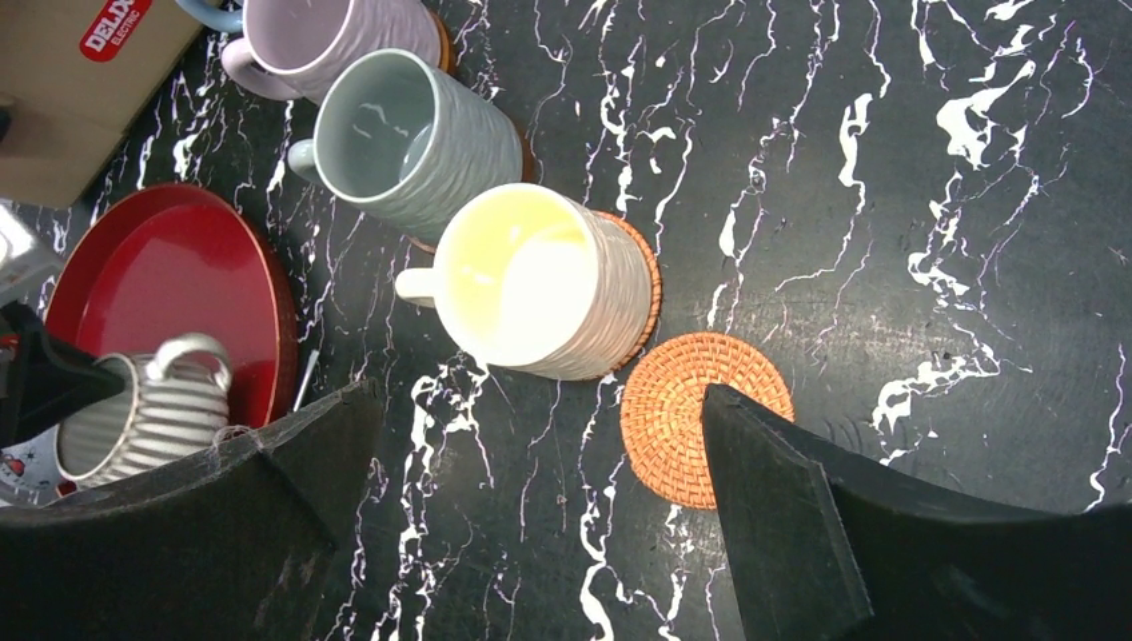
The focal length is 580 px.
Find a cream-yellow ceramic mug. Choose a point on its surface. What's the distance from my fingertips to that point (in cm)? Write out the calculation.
Where the fingertips would meet: pixel (536, 395), depth ≈ 14.9 cm
Cream-yellow ceramic mug: pixel (535, 283), depth ≈ 35.5 cm
Forward = object depth - fingertip depth = 35.5 - 14.9 = 20.6 cm
Right of the fingertips ≈ -1.1 cm
Down from the fingertips ≈ -4.4 cm
Total distance = √(forward² + right² + down²) = √(20.6² + (-1.1)² + (-4.4)²) = 21.1 cm
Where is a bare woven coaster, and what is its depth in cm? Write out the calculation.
Position in the image: (705, 357)
Edge pixels: (639, 477), (753, 348)
Size in pixels = √((753 - 639)² + (477 - 348)²) = 172 px
Physical size ≈ 9.8 cm
Distance = focal length · physical size / size in pixels = 580 · 9.8 / 172 = 33.0 cm
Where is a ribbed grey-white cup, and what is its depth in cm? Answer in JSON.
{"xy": [398, 116], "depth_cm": 36.7}
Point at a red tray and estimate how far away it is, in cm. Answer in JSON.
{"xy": [171, 273], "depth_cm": 51.0}
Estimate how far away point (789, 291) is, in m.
0.321
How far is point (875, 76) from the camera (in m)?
0.316
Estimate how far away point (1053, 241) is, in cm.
27.9
